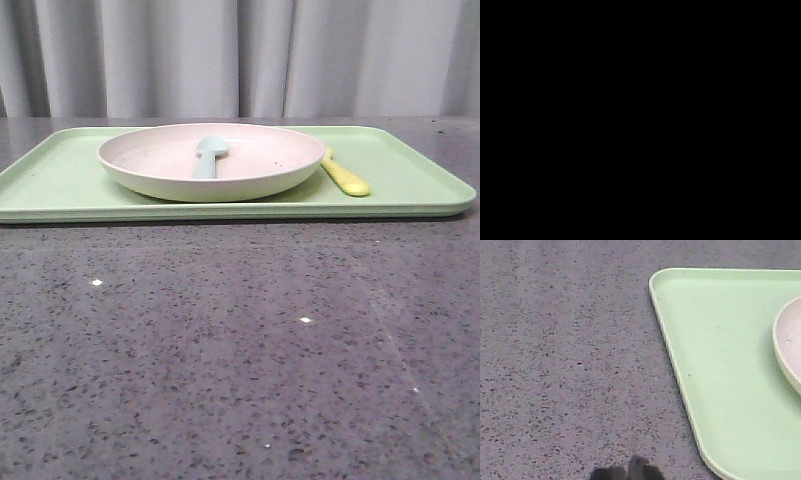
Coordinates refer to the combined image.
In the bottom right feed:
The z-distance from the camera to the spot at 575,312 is 46.0 centimeters.
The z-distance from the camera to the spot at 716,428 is 36.8 centimeters.
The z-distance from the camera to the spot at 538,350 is 41.2 centimeters.
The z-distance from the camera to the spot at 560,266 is 51.7 centimeters.
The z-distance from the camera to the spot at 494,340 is 41.5 centimeters.
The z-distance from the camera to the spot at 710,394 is 39.6 centimeters.
